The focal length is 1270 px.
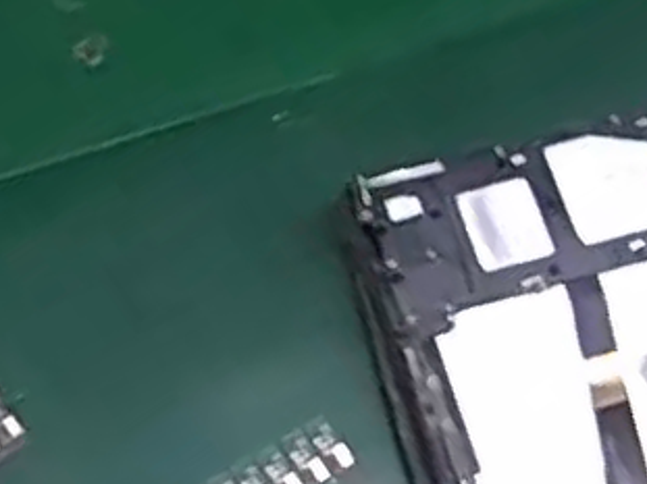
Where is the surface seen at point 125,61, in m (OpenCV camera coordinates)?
(-0.082, -0.075, 0.530)

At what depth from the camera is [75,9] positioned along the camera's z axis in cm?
54.3

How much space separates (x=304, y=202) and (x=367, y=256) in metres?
0.050

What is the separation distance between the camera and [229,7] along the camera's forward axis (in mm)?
535

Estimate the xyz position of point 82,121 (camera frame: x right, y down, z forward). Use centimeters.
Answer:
(-9.9, -4.9, 52.0)

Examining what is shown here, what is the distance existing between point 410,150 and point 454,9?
7.0 centimetres

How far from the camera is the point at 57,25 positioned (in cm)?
53.9

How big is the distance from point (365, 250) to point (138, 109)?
0.388 feet

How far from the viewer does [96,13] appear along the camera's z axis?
54.1cm

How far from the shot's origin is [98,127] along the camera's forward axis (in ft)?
1.698

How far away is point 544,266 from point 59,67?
0.217m

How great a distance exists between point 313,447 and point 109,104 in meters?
0.166

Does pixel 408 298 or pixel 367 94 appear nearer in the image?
pixel 408 298

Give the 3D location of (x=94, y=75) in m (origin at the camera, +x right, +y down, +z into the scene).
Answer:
(-0.095, -0.069, 0.529)

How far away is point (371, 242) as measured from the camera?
470mm

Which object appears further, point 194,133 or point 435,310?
point 194,133

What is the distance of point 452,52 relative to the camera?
51.4cm

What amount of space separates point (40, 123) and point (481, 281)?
19.3 centimetres

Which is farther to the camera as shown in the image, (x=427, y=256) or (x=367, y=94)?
(x=367, y=94)

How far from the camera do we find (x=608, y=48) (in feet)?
1.727

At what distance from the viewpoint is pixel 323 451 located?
18.19 inches
